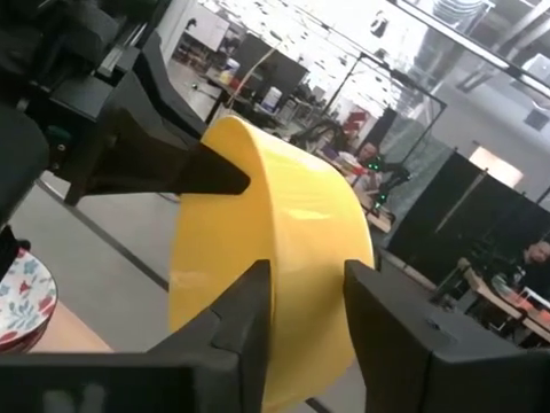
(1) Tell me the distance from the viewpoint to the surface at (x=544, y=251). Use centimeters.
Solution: 340.4 cm
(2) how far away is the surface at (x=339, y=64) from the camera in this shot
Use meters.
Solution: 3.809 m
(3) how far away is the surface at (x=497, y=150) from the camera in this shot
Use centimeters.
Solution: 386.2 cm
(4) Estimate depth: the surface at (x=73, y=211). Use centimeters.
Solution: 234.2 cm
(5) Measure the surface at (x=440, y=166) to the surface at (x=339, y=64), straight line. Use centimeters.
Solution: 177.5 cm
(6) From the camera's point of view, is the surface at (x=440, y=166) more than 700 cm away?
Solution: no
